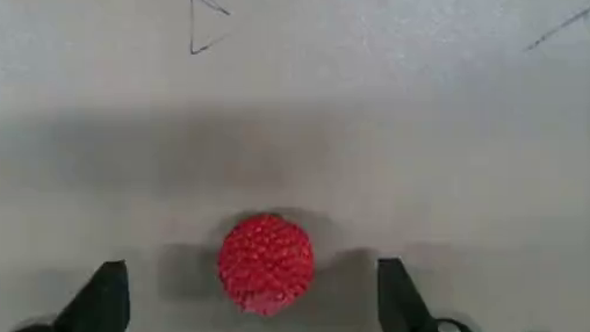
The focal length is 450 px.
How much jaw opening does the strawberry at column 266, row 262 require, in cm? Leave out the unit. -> 3.2
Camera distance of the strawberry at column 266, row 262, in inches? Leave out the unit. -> 5.6
